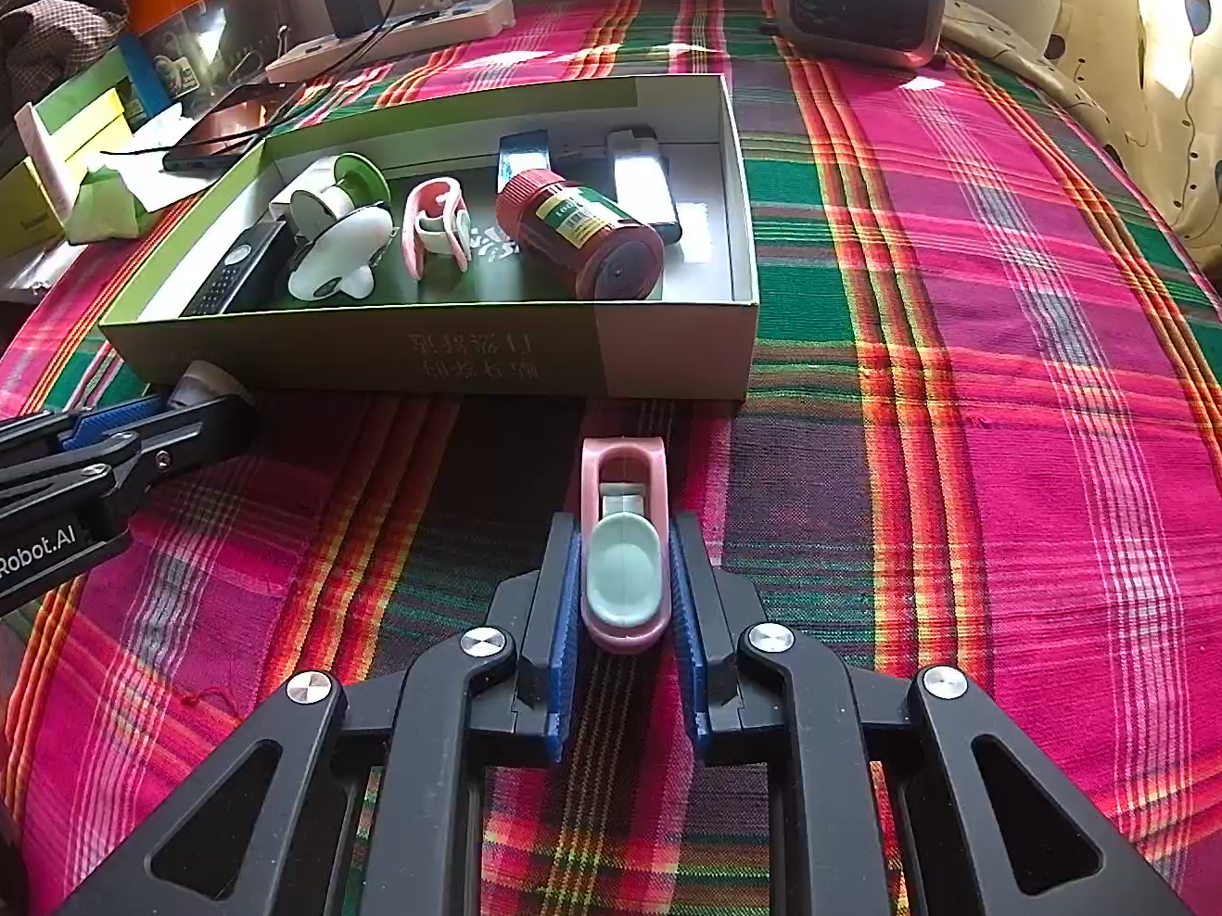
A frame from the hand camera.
Scanning the photo from top to bottom, which of the pink oblong plastic clip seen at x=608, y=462 or the red-capped bottle seen at x=608, y=257 would you reach first?
Answer:
The red-capped bottle
Does a leftward nudge carry the plaid cloth seen at x=1004, y=450 away from the centre or toward the centre of the image?
Answer:
Toward the centre
Measuring x from the photo's centre, increasing to the left, is the plaid cloth seen at x=1004, y=450's horizontal error positive or negative?
Answer:
Negative
